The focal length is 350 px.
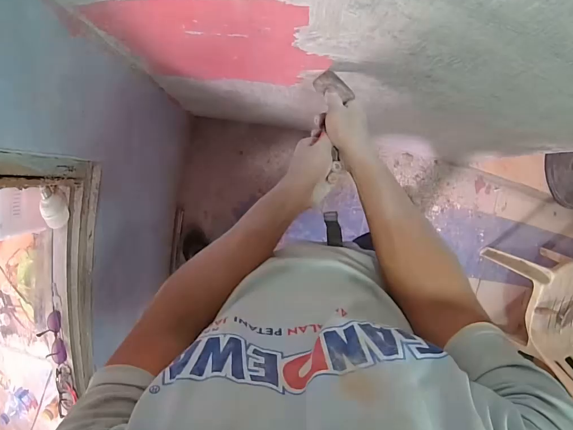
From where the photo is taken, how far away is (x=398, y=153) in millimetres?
1351

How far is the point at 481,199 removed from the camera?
1.356 metres

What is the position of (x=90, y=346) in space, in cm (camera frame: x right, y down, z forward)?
(-50.3, 31.4, 73.1)

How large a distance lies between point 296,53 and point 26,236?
3.052ft

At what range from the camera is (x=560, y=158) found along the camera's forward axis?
1.252 metres

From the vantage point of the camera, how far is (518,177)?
128.1cm

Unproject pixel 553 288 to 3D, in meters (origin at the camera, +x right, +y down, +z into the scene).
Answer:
(0.938, 0.240, 0.942)

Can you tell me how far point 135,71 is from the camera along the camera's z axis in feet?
2.383

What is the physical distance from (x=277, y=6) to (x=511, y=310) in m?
1.616

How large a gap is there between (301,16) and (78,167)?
20.82 inches

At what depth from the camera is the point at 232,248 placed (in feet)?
1.375

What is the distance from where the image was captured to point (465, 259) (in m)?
1.369

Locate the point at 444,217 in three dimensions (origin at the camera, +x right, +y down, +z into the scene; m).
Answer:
(0.662, 0.002, 1.359)

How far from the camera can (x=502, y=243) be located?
1.378m

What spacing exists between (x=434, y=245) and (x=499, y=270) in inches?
52.30

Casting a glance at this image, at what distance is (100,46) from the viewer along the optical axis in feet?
1.817

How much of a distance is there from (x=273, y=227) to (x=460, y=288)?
0.811 ft
